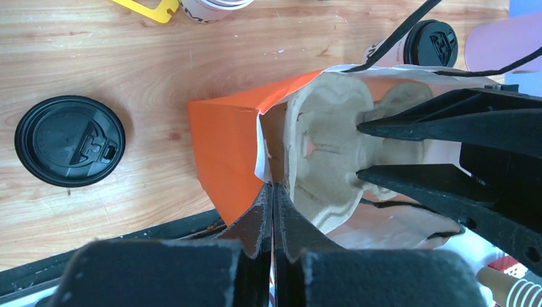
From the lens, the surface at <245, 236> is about 7.9 cm away.
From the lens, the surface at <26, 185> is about 31.2 cm away.
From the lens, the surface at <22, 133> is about 26.2 cm away.
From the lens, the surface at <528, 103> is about 14.3 cm away.
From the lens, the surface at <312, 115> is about 21.3 cm away.
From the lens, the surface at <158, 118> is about 35.8 cm away.
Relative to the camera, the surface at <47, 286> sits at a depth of 34.1 cm.
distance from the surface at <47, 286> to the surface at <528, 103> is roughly 49.9 cm
